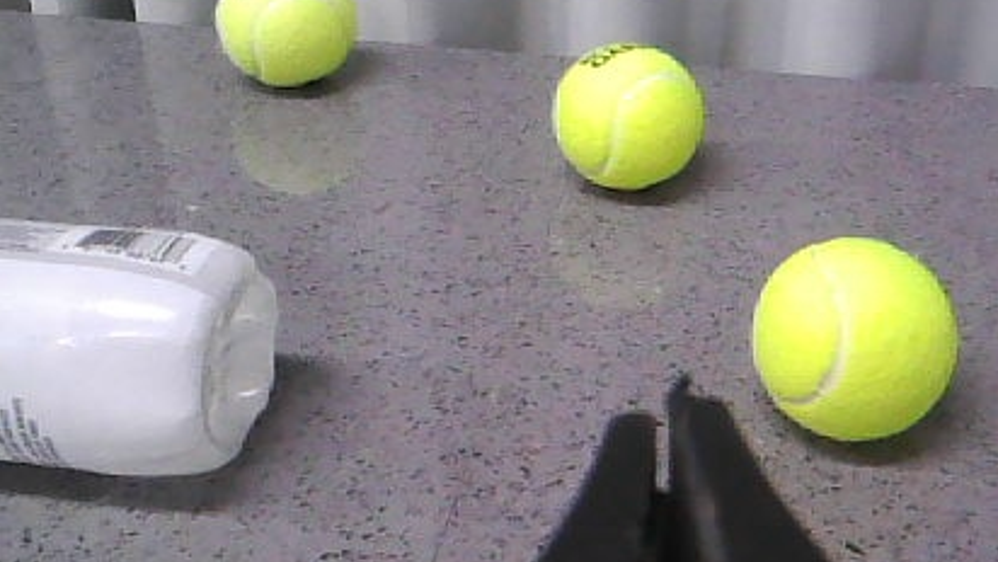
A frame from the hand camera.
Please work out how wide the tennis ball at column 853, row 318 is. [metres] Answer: 0.065 metres
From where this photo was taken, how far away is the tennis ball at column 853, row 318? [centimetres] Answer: 36.8 centimetres
